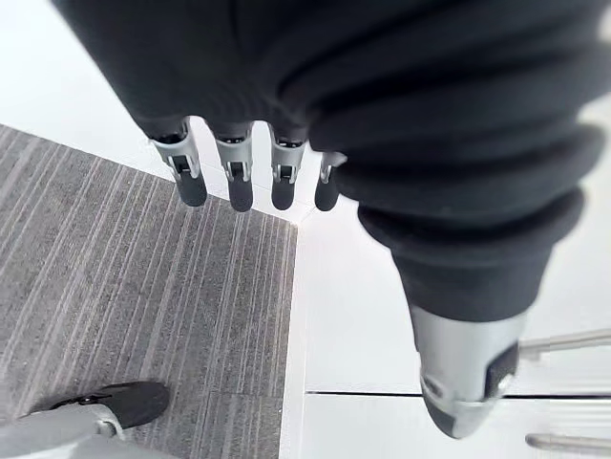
From the viewpoint of this photo, the point at x=214, y=197 is 28 in away.
The 3D distance between the point at x=223, y=396 and the point at x=77, y=415 comes to 13 in.
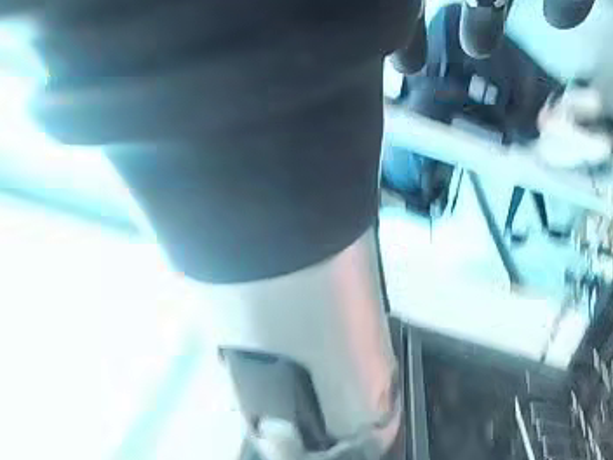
From the viewpoint of this photo, the point at x=603, y=314 is 19 in away.
The 3D distance between the point at x=603, y=314 and the point at x=366, y=91 comes to 20 in.
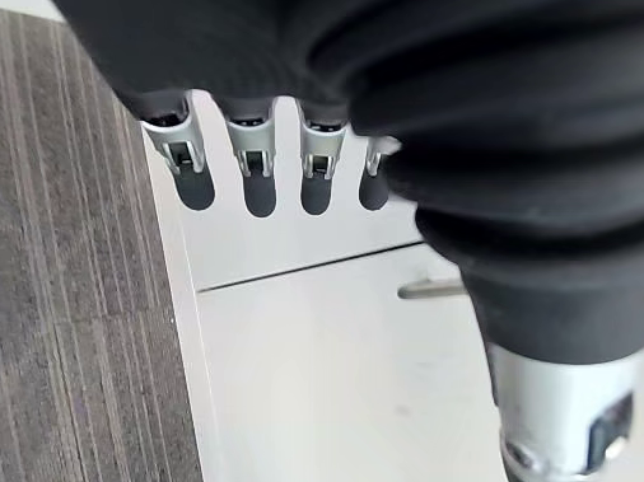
From the viewpoint of this photo, the point at x=5, y=282 is 21 in away.
The 3D distance between the point at x=477, y=419 and the point at x=50, y=417 comes to 22 in.
